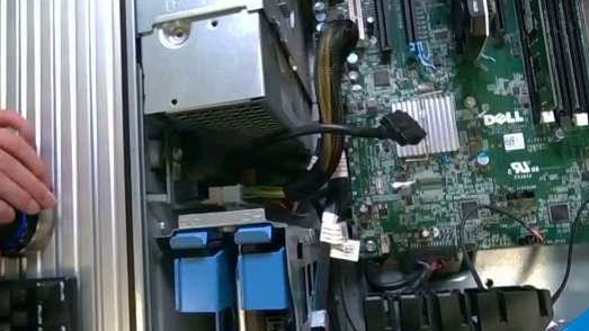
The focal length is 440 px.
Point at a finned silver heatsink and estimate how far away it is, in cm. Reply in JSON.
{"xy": [433, 109], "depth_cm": 32.3}
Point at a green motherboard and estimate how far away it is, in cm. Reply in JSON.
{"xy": [518, 160], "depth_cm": 31.4}
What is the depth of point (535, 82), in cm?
30.7
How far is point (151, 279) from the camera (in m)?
0.22
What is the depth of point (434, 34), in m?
0.34
